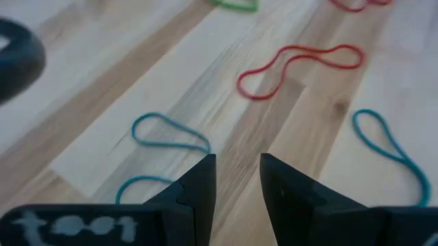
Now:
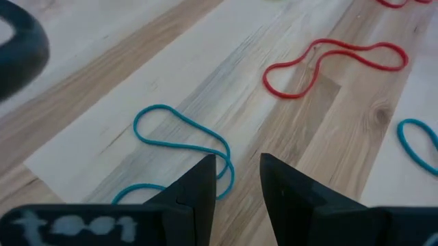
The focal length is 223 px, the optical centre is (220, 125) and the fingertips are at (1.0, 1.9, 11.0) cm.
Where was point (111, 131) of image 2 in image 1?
[114, 136]
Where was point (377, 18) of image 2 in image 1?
[338, 23]
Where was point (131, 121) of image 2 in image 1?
[130, 127]
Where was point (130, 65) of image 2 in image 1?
[126, 81]
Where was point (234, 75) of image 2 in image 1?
[213, 83]
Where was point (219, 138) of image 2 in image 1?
[202, 137]
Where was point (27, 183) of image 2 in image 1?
[52, 181]
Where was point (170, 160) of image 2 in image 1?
[162, 156]
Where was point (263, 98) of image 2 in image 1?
[237, 100]
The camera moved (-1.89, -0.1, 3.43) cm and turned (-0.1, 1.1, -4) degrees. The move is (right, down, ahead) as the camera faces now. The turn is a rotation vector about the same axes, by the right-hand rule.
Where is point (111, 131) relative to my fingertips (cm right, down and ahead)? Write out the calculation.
Match in image 1: (114, 136)
Lens distortion: small
With the camera's turn undone = (114, 136) rotated by (0.1, -1.1, 4) degrees = (108, 128)
Parallax in x = 108 - 111 = -3 px, too small to triangulate
Estimated depth ≈ 14.3 cm
Right of the camera = (x - centre x) * depth / focal length = (111 - 220) * 14.3 / 223 = -7.0 cm
Down from the camera = (y - centre y) * depth / focal length = (131 - 125) * 14.3 / 223 = 0.4 cm
From the fingertips = (right, down, depth) - fingertips = (-7.0, 0.4, 14.3) - (1.0, 1.9, 11.0) = (-8.0, -1.5, 3.3) cm
Between the fingers? no
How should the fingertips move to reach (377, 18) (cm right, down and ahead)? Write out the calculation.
Match in image 1: (338, 23)
Lens distortion: small
With the camera's turn undone = (338, 23) rotated by (0.1, -1.1, 4) degrees = (339, 32)
Parallax in x = 339 - 377 = -38 px
Pixels from centre = 339 - 220 = 119 px
Depth = (focal length * move right - pixels from centre * move ahead) / parallax = (223 * (-1.89) - 119 * 3.43) / (-38) = (-421.47 - 408.17) / (-38) = -829.64 / (-38) = 21.8 cm
Right of the camera ≈ 15.6 cm
Down from the camera ≈ -10.6 cm
From the fingertips = (right, down, depth) - fingertips = (15.6, -10.6, 21.8) - (1.0, 1.9, 11.0) = (14.6, -12.5, 10.8) cm
Between the fingers? no
